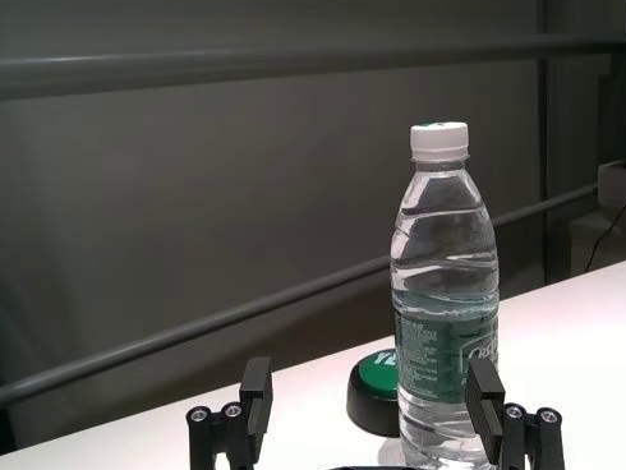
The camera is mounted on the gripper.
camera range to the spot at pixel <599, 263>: 104.2 centimeters.
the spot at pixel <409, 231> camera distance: 28.3 centimeters.
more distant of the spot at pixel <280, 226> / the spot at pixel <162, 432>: The spot at pixel <280, 226>.
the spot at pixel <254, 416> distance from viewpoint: 14.9 centimeters.
